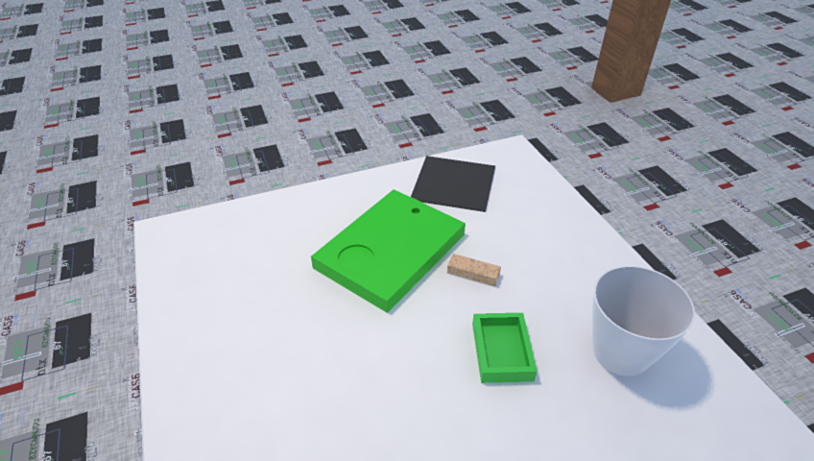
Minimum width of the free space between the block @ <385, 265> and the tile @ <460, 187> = 14mm
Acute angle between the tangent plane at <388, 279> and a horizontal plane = 0 degrees
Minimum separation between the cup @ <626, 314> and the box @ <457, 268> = 116mm
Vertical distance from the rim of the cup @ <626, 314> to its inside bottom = 80mm
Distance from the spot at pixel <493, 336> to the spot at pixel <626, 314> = 141mm
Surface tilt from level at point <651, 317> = 77 degrees
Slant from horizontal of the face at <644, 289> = 79 degrees
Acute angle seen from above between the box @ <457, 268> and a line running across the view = 22 degrees
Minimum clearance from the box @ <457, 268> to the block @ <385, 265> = 14mm
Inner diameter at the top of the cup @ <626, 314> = 87mm
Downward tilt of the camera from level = 43 degrees
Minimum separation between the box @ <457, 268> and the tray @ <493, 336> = 52mm
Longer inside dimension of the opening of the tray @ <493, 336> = 62mm
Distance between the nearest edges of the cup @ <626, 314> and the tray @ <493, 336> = 62mm
